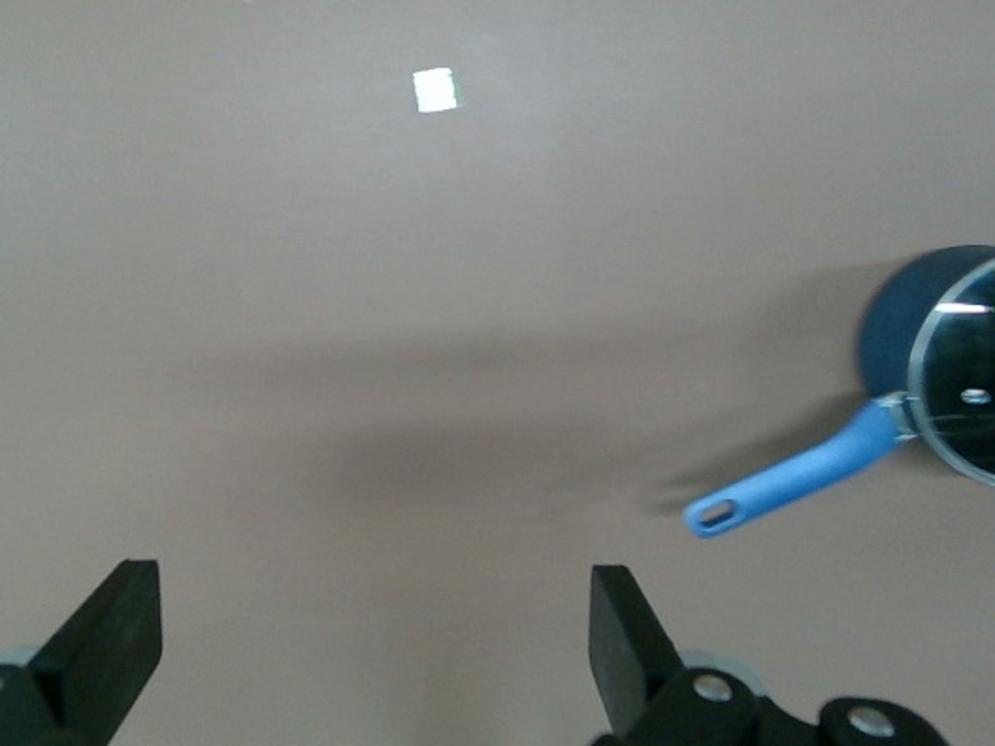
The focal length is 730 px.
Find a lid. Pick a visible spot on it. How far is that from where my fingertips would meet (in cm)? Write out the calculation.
Where the fingertips would meet: at (378, 578), depth ≈ 16.4 cm
Lid: at (965, 364), depth ≈ 49.2 cm
Ahead = object depth - fingertip depth = 49.2 - 16.4 = 32.8 cm
Right of the fingertips ≈ 37.8 cm
Down from the fingertips ≈ -2.0 cm
Straight-line distance = sqrt(ahead^2 + right^2 + down^2) = sqrt(32.8^2 + 37.8^2 + (-2.0)^2) = 50.1 cm
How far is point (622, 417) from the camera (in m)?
0.593
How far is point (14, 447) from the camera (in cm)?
62.0
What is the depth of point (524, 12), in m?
0.549
